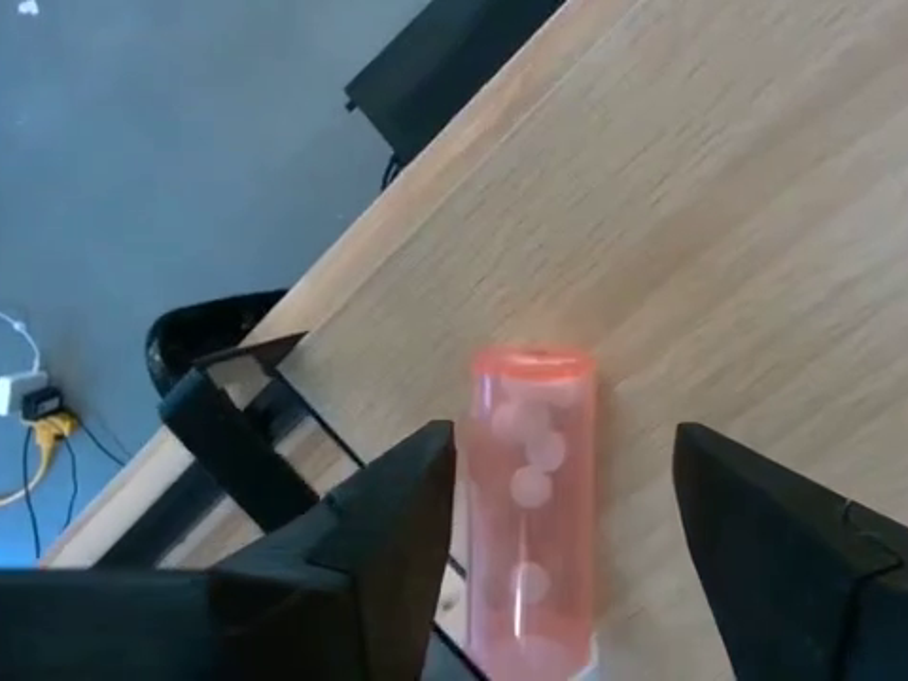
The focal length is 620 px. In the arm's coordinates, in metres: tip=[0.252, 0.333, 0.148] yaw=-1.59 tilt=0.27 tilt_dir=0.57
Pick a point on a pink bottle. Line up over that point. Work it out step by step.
Pink bottle: at (530, 462)
Where the gripper would land: (577, 450)
Gap right in the picture ≈ -0.008 m
Gap up in the picture ≈ -0.002 m
Picture right, in the arm's axes = (cos(yaw), sin(yaw)) = (cos(-1.59), sin(-1.59)) = (-0.019, -1.000)
Picture up, in the arm's axes = (-sin(yaw), cos(yaw)) = (1.000, -0.019)
Move = gap right × picture right + gap up × picture up = -0.008 × (-0.019, -1.000) + (-0.002) × (1.000, -0.019) = (-0.002, 0.008) m
Goal = tip + move = (0.252, 0.333) + (-0.002, 0.008) = (0.250, 0.341) m
Length of the move = √((-0.002)² + 0.008²) = 0.008 m
Lined up already (within 0.02 m)? 0.008 < 0.02, so yes
